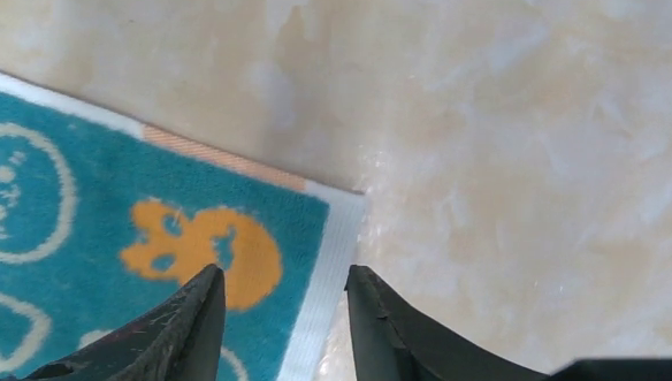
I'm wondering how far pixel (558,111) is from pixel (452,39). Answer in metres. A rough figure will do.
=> Estimated: 0.05 metres.
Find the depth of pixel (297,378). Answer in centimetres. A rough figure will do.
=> The camera is 19 centimetres from pixel (297,378).
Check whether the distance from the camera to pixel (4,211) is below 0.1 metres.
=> no
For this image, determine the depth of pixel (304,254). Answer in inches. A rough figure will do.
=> About 7 inches.
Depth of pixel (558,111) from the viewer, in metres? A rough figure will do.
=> 0.19 metres or so.
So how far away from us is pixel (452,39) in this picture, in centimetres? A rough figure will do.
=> About 18 centimetres.
